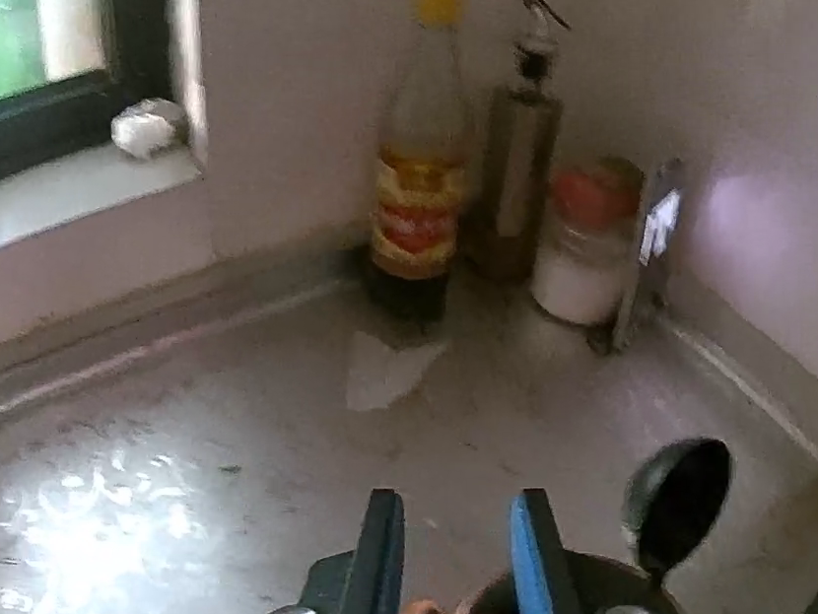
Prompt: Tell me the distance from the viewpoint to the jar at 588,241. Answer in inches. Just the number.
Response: 17.6

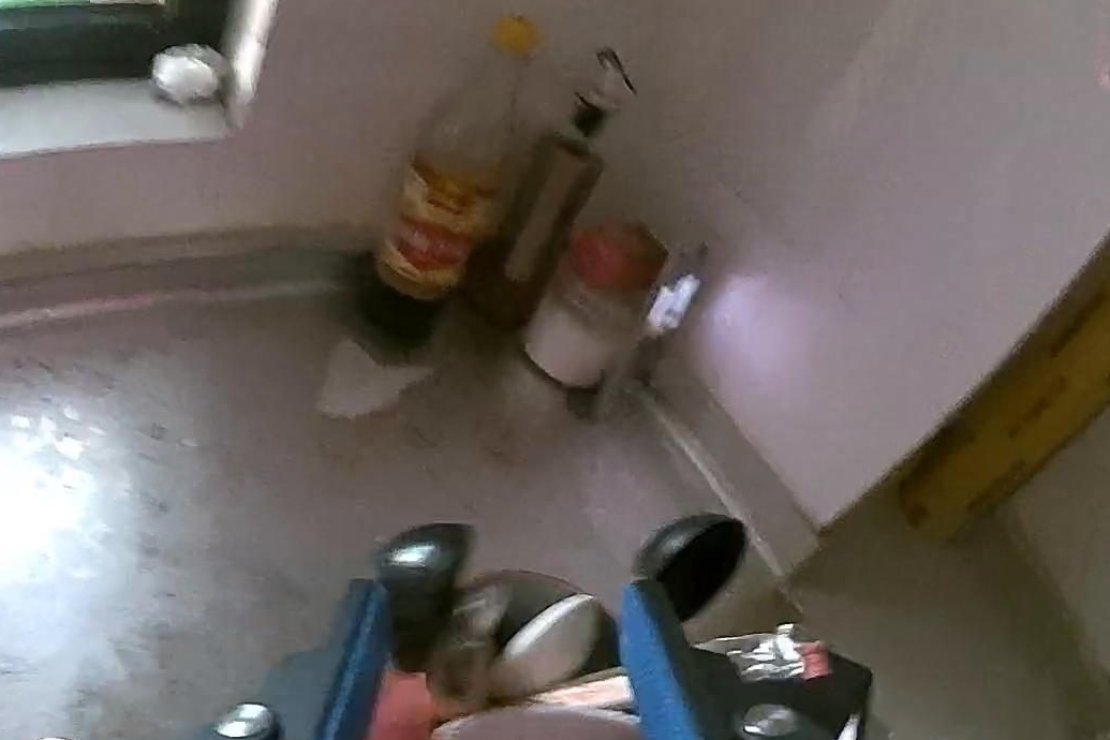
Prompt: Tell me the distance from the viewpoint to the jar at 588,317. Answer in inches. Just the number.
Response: 19.5

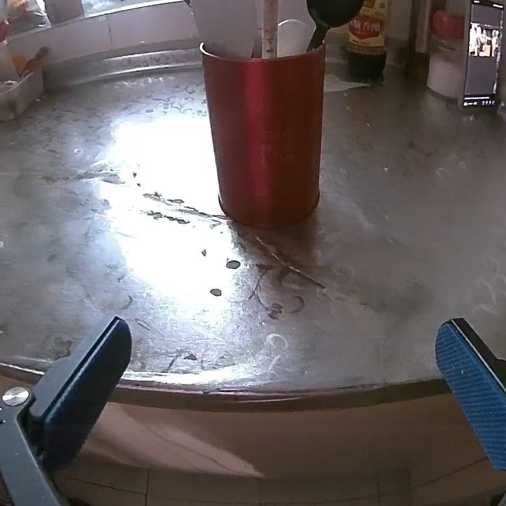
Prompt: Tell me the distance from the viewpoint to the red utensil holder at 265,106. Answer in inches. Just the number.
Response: 9.2

